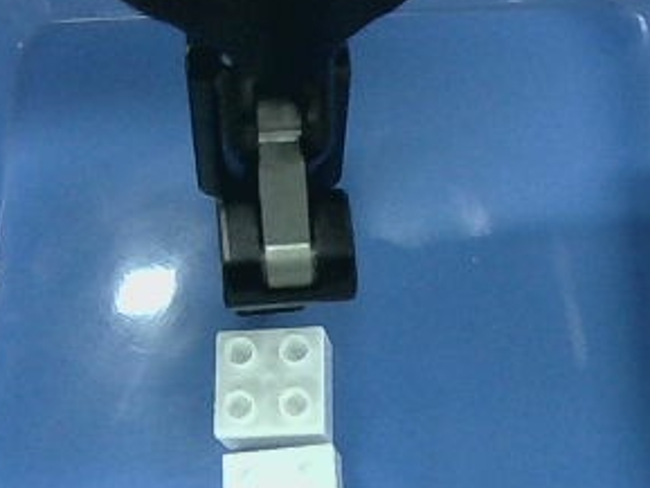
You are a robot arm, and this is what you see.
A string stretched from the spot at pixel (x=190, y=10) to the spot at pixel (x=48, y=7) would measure 20.1cm.
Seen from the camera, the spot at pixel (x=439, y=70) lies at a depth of 35.3cm.
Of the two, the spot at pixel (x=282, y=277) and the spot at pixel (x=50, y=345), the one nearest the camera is the spot at pixel (x=282, y=277).
